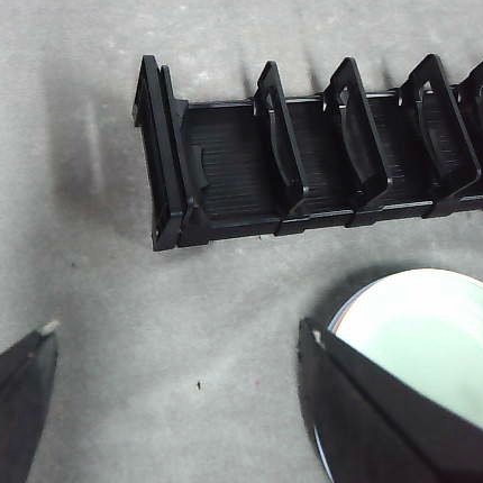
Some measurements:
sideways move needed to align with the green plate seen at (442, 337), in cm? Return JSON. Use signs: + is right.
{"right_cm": 20.6}
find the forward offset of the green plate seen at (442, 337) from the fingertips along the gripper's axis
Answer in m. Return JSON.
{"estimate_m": 0.240}
